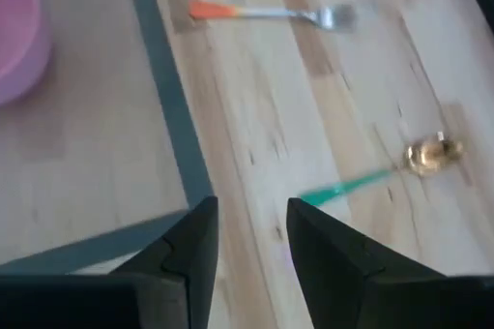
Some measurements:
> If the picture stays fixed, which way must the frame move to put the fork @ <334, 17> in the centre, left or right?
right
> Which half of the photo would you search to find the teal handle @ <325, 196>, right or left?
right
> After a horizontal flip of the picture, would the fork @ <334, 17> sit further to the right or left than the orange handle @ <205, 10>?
left
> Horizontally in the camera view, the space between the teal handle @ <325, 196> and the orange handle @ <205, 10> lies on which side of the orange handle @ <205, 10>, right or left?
right
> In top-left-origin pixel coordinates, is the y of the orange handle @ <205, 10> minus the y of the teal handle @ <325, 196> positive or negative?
negative
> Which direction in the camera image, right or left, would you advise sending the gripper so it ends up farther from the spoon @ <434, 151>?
left
